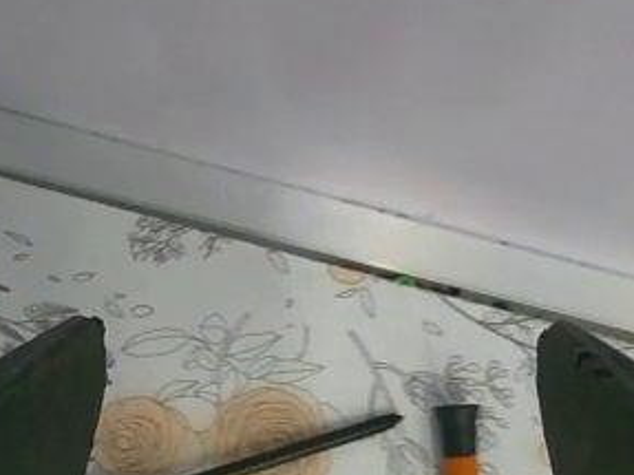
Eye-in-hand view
Please tell me the depth of the point at (113,80) as seen from the camera. (in metres)
0.275 m
What's the camera depth reading for the point at (341,431)? (in metres)
0.275 m
Which of these two is further from the camera: the point at (491,345), the point at (210,25)?
The point at (491,345)
